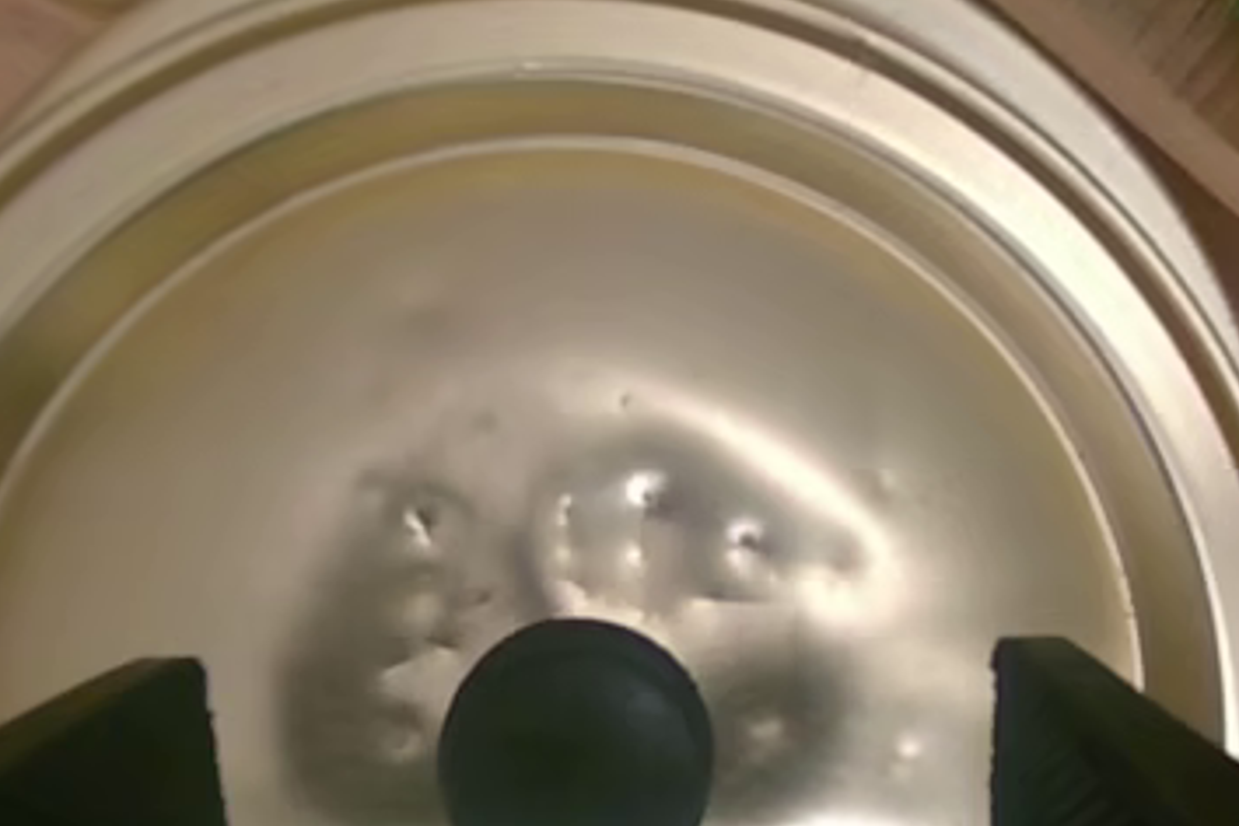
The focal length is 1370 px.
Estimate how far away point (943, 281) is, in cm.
15.4
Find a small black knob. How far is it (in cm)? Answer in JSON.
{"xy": [579, 743], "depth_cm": 13.2}
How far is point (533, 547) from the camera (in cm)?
14.2
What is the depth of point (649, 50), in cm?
14.9
